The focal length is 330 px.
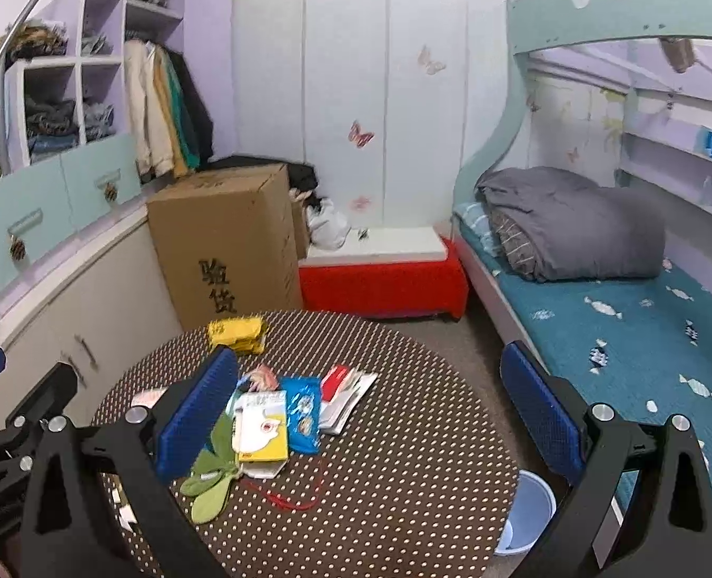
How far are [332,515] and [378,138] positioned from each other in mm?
1532

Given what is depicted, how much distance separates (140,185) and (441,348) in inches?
57.20

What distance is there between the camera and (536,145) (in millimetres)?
1432

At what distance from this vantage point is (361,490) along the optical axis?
0.302 meters

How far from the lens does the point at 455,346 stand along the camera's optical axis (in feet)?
4.795

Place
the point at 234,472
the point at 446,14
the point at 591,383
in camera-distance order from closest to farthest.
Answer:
the point at 234,472 → the point at 591,383 → the point at 446,14

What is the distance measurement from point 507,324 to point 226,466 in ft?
3.333

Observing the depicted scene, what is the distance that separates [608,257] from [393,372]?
44.61 inches

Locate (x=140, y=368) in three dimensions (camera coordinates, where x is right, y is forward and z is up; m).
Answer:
(-0.357, 0.443, -0.143)

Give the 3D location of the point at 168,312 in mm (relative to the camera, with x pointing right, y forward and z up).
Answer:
(-710, 1082, -107)

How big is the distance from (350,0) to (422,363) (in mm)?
1575

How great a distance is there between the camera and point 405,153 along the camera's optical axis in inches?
58.84

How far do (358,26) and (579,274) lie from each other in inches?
58.05

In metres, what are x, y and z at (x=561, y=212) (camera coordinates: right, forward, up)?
(0.814, 1.073, 0.283)

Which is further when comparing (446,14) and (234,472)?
(446,14)

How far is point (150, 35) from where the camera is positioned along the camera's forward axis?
37.68 inches

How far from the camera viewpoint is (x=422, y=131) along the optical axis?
1433 mm

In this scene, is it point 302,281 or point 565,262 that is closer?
point 565,262

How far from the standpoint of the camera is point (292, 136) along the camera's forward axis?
1.442 metres

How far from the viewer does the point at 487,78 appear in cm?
126.1

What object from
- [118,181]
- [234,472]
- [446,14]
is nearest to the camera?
[234,472]

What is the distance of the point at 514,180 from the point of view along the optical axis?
135.2 cm

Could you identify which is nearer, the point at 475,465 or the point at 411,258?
the point at 475,465
